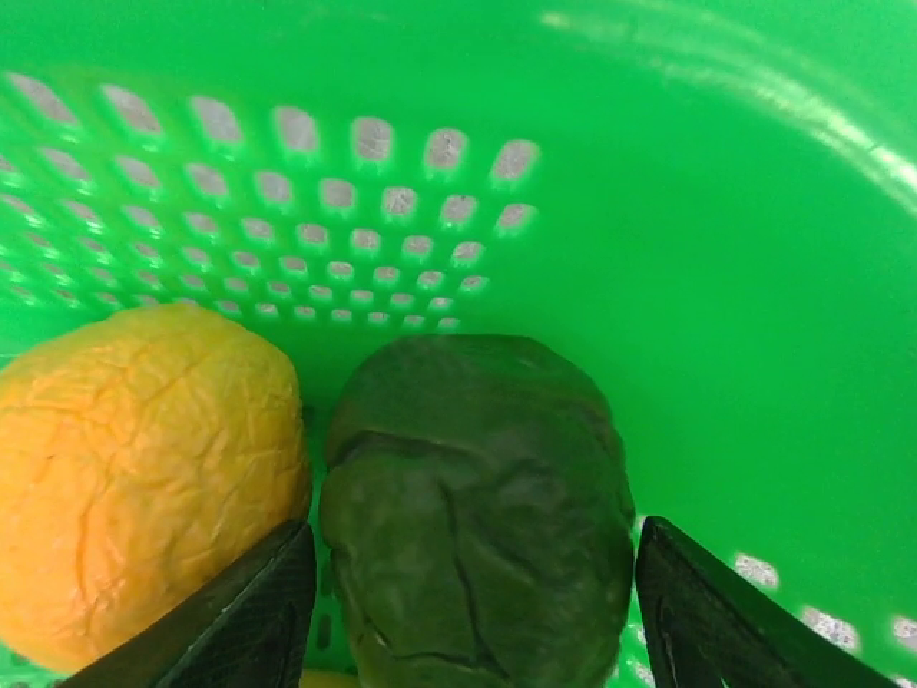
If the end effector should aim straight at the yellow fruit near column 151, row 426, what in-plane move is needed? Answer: 1.7 in left / 1.2 in up.
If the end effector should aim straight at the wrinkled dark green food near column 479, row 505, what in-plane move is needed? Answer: 0.0 in right / 0.7 in up.
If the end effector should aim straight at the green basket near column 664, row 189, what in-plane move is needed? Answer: 0.8 in right / 2.4 in up.
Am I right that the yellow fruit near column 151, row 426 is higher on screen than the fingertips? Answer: Yes.
